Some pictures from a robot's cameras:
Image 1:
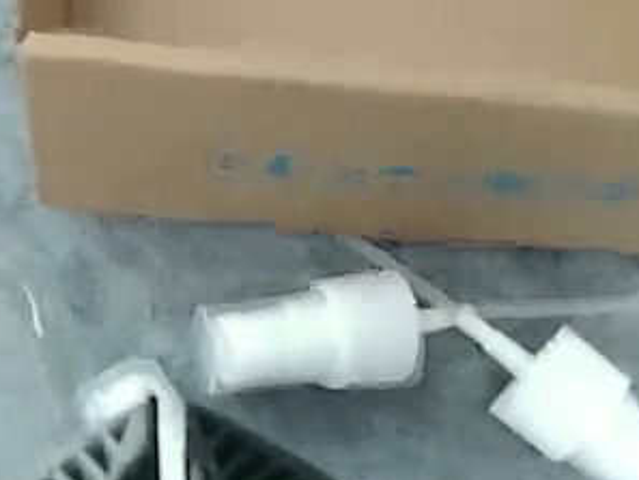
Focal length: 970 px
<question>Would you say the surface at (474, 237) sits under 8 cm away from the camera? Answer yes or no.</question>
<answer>No</answer>
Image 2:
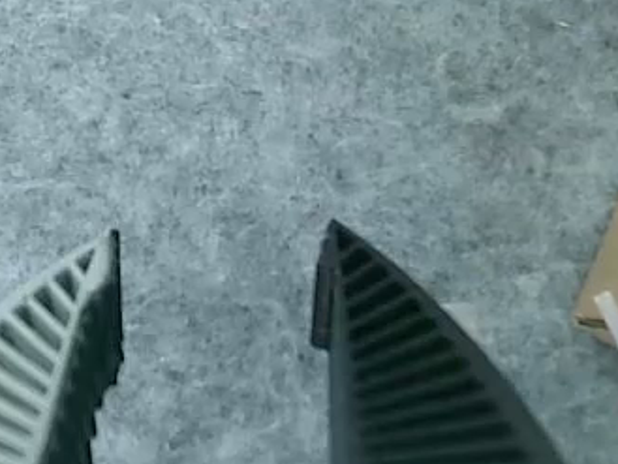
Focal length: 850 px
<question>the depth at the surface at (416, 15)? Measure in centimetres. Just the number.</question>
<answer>16.8</answer>
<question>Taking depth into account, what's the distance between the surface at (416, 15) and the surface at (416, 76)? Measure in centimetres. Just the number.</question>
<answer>1.2</answer>
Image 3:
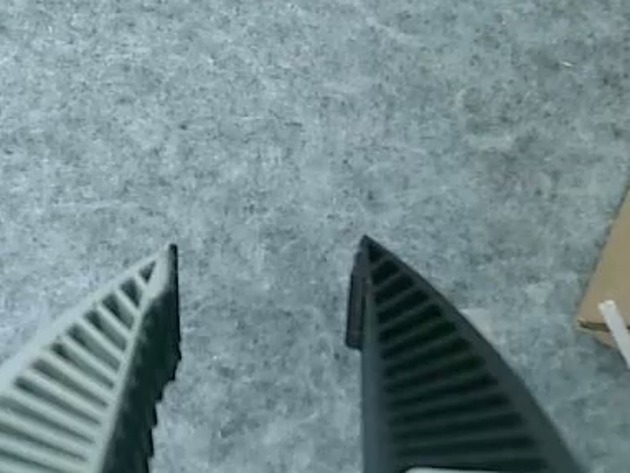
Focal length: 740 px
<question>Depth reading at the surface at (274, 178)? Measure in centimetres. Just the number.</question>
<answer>16.1</answer>
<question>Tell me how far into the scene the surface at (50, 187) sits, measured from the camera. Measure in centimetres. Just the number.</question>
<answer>15.4</answer>
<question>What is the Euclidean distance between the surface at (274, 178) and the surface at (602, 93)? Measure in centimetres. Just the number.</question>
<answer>7.7</answer>
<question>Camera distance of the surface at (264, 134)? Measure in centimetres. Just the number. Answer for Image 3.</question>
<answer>16.1</answer>
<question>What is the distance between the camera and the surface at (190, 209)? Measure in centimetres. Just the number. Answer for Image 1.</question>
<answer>18.5</answer>
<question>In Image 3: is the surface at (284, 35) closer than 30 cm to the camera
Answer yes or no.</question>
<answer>Yes</answer>
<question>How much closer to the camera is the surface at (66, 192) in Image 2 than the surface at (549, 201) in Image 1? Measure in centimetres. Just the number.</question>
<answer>2.8</answer>
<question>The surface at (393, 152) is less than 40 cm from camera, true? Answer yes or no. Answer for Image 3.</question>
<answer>Yes</answer>
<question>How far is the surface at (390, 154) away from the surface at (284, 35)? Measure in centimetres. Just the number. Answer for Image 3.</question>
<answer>3.5</answer>
